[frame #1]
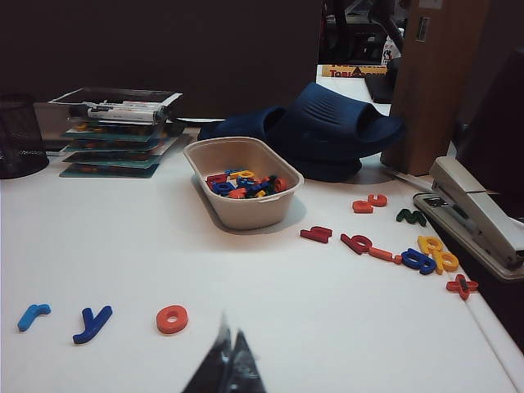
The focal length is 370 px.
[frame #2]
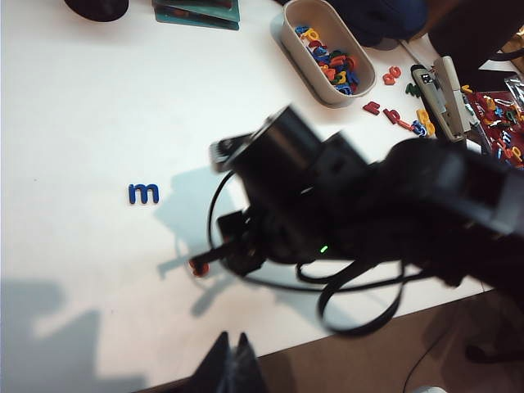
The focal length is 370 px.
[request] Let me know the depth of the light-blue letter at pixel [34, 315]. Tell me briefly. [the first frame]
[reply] 301 millimetres.
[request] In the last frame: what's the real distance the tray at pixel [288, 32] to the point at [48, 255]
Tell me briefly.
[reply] Close to 455 millimetres.
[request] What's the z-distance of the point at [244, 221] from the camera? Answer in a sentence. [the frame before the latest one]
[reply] The depth is 402 millimetres.
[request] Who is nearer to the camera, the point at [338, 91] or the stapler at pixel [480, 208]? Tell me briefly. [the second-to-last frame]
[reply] The stapler at pixel [480, 208].
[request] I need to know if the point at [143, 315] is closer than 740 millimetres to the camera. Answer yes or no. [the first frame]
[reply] Yes
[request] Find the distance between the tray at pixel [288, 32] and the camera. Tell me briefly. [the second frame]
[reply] 585 millimetres or so.
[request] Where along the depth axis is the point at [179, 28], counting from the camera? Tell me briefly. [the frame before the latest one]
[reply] 631 millimetres or so.
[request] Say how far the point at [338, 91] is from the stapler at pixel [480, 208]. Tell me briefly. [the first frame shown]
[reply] Best guess: 700 millimetres.
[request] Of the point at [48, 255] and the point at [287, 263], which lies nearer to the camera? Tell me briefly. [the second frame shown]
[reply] Closer: the point at [287, 263]
